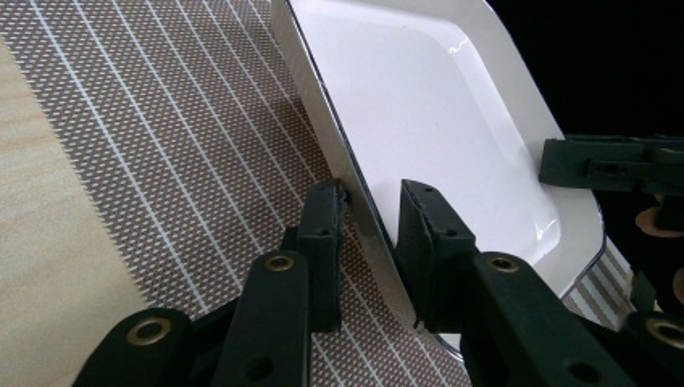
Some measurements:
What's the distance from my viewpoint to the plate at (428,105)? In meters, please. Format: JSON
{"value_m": 0.166}
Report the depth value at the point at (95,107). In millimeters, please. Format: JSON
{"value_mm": 116}
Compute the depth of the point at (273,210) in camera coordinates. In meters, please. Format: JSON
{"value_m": 0.133}
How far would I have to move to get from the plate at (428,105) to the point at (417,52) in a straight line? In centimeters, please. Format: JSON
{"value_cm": 3.0}
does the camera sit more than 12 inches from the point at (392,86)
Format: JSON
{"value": false}
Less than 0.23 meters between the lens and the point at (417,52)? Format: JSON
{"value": true}
